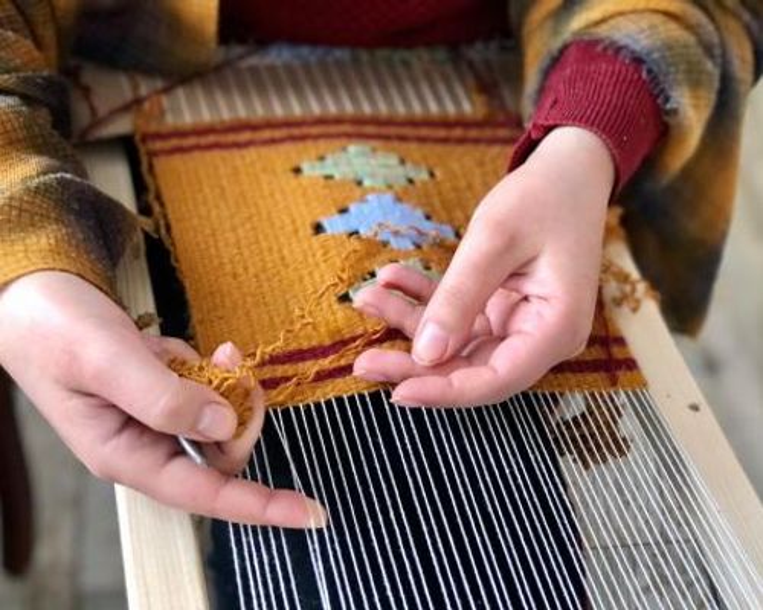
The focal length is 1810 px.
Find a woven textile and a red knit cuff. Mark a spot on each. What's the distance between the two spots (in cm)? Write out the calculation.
Woven textile: at (327, 237), depth ≈ 81.8 cm
Red knit cuff: at (597, 105), depth ≈ 83.8 cm
Gap across the image ≈ 13.9 cm
Depth gap = 83.8 − 81.8 = 2.0 cm
Distance = √(gap across the image² + depth gap²) = √(13.9² + 2.0²) = 14.0 cm
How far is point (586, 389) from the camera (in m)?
0.791
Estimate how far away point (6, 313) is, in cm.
72.3
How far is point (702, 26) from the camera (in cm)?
86.6
